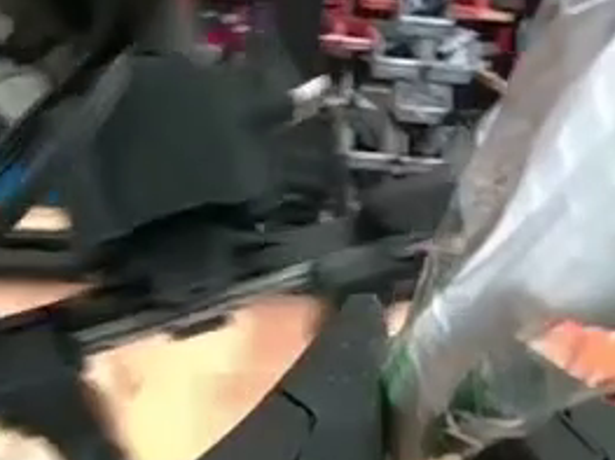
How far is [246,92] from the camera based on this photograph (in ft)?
0.572

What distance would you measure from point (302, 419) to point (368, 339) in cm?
2.1

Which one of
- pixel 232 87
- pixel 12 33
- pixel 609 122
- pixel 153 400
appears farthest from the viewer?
pixel 153 400

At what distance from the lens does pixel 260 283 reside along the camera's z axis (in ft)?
0.745

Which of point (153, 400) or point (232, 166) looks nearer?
point (232, 166)

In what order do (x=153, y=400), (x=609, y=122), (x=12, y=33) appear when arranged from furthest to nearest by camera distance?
(x=153, y=400)
(x=12, y=33)
(x=609, y=122)

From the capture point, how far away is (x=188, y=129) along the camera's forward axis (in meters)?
0.173

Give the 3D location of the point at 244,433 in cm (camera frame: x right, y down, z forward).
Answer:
(-0.5, 1.8, 6.7)

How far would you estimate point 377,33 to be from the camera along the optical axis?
2195 mm

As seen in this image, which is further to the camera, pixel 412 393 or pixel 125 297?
pixel 125 297

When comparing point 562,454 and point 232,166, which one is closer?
point 562,454

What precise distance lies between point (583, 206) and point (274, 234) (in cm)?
16.6

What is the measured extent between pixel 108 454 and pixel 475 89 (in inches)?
85.60

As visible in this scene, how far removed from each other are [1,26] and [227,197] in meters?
0.083

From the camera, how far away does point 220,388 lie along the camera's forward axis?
1.803ft

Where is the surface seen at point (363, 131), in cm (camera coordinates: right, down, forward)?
(17.4, -30.6, 232.9)

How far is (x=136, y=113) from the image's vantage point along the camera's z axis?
17.0 cm

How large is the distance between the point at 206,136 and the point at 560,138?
4.65 inches

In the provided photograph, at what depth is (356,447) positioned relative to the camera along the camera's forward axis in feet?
0.210

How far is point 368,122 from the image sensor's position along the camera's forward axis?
7.599 ft

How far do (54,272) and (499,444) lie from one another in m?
0.640

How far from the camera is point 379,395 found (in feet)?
0.246

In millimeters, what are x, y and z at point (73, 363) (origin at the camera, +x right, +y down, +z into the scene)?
(-63, 36, 207)
